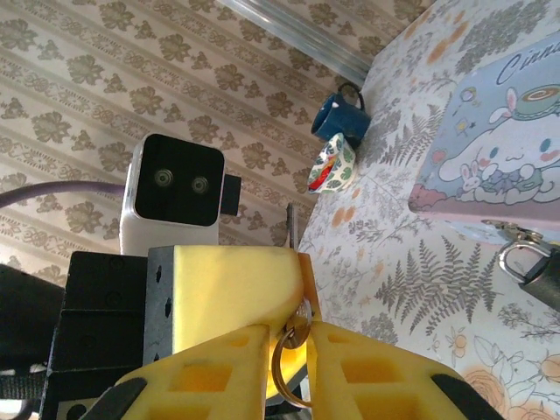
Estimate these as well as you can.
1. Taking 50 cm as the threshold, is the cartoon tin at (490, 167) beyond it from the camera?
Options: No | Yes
No
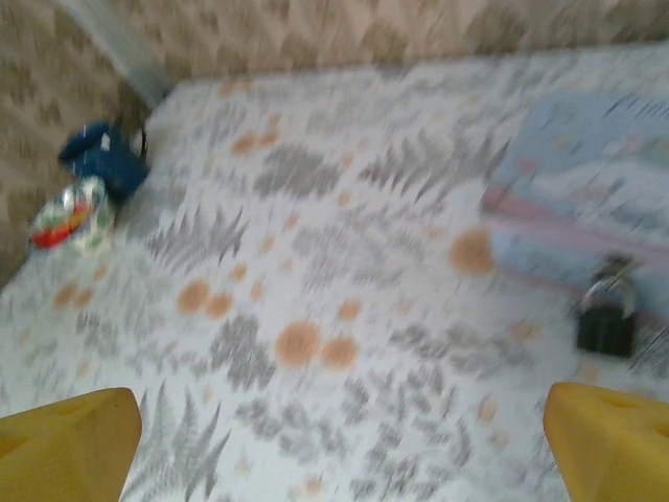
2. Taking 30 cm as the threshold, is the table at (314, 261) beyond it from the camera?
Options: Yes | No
Yes
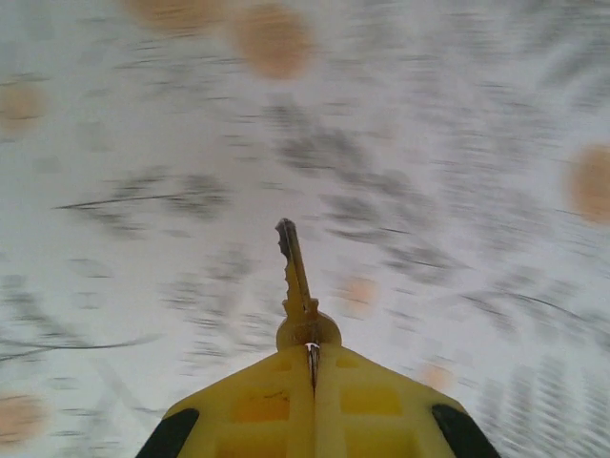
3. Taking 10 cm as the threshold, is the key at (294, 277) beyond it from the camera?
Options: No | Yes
Yes
